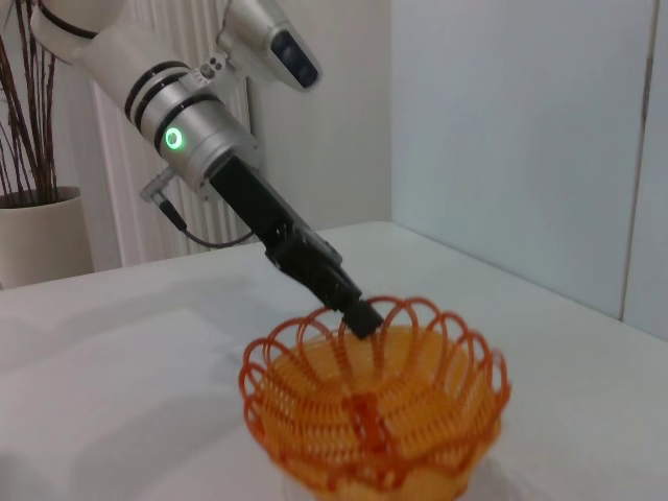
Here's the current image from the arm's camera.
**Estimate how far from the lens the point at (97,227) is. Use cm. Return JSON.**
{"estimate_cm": 182.3}

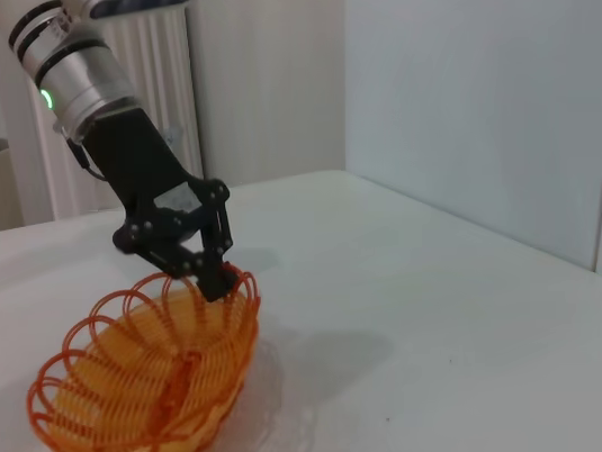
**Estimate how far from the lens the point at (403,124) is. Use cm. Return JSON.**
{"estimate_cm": 74.9}

